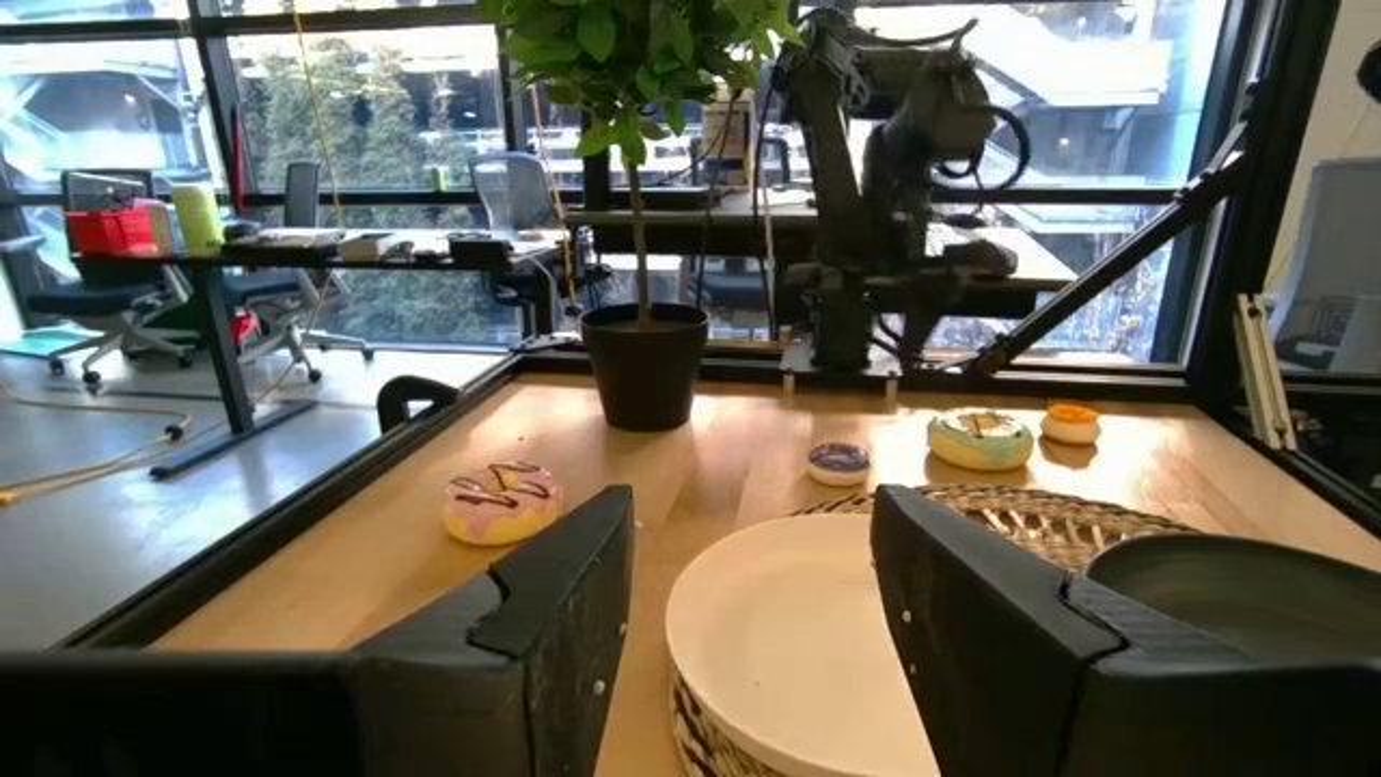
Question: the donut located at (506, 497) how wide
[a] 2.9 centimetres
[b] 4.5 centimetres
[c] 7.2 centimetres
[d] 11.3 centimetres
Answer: [c] 7.2 centimetres

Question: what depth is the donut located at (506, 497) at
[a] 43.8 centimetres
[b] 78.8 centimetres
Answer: [a] 43.8 centimetres

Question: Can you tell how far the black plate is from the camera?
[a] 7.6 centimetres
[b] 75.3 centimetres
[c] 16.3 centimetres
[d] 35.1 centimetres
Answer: [d] 35.1 centimetres

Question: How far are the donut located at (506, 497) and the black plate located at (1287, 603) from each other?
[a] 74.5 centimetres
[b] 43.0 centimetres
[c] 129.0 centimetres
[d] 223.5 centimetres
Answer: [b] 43.0 centimetres

